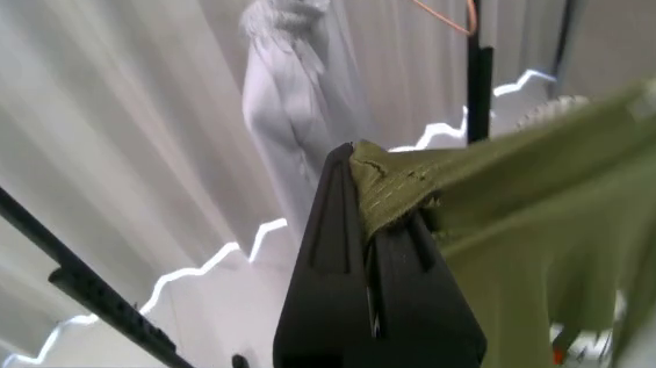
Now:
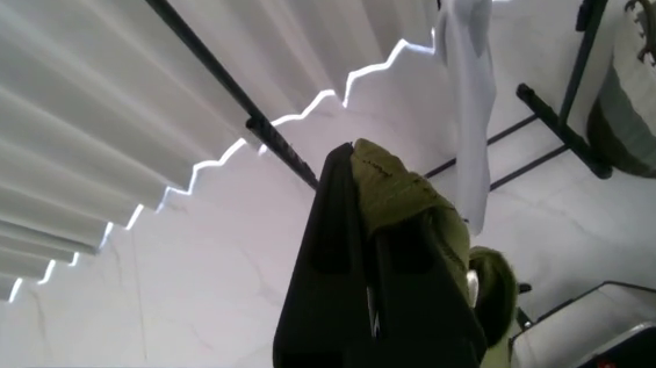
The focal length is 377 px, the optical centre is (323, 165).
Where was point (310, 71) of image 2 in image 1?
[212, 219]
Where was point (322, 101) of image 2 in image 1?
[226, 253]
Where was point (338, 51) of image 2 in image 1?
[244, 198]
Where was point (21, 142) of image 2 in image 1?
out of view
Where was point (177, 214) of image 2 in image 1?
out of view
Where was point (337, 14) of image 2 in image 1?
[241, 160]
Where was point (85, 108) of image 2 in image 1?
out of view
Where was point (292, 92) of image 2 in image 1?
[190, 242]
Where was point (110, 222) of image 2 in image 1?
out of view
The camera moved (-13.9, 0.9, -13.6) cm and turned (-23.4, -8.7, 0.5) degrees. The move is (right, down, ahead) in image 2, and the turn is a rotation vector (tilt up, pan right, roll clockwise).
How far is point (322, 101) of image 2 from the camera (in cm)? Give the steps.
In image 1: (226, 253)
Lens distortion: small
Without the rotation = (226, 253) rotated by (23.4, 8.7, -0.5) degrees = (287, 97)
Parallax in x = 287 - 322 = -35 px
Pixels from centre = 287 - 323 = -36 px
Depth = (focal length * move right - pixels from centre * move ahead) / parallax = (377 * (-13.9) - (-36) * (-13.6)) / (-35) = (-5240.3 - 489.6) / (-35) = -5729.9 / (-35) = 163.7 cm
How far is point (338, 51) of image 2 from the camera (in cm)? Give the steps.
In image 1: (244, 198)
Lens distortion: small
Without the rotation = (244, 198) rotated by (23.4, 8.7, -0.5) degrees = (300, 41)
Parallax in x = 300 - 338 = -38 px
Pixels from centre = 300 - 323 = -23 px
Depth = (focal length * move right - pixels from centre * move ahead) / parallax = (377 * (-13.9) - (-23) * (-13.6)) / (-38) = (-5240.3 - 312.8) / (-38) = -5553.1 / (-38) = 146.1 cm
